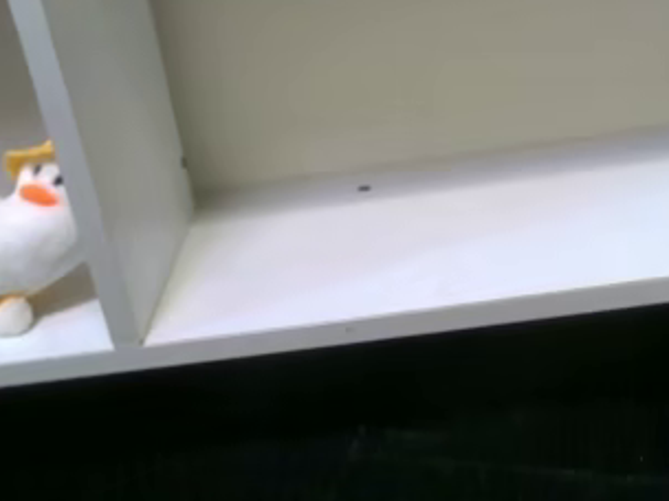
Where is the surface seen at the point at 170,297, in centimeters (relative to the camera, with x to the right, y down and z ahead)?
(-8.2, 2.4, 35.7)

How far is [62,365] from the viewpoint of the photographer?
31.9 centimetres

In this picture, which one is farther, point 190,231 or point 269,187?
point 269,187

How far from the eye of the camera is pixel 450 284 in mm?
334

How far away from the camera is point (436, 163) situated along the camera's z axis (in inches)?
19.10

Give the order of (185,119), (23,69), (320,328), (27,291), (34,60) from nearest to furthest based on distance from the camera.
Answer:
(34,60) → (320,328) → (27,291) → (23,69) → (185,119)

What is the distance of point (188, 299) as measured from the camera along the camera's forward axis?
35.2cm

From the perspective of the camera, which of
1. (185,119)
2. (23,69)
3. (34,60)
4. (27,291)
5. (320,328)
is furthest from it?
(185,119)

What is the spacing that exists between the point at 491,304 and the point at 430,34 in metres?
0.21

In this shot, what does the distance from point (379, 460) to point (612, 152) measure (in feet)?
0.81

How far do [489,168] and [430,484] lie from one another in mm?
212

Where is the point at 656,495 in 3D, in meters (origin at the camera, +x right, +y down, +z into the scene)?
(0.146, 0.111, 0.325)

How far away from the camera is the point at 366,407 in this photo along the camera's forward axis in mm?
402

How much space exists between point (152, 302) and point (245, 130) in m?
0.17

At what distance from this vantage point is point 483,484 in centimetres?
34.4

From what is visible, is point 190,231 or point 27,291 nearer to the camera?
point 27,291

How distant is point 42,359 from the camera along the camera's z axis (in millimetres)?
319

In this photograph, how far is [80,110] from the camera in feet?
0.92

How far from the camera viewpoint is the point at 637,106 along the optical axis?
0.49 meters

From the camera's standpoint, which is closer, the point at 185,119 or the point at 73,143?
the point at 73,143

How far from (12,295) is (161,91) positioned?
151 millimetres

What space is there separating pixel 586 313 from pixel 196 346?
0.18 metres

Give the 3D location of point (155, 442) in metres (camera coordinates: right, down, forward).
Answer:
(-0.102, 0.109, 0.398)
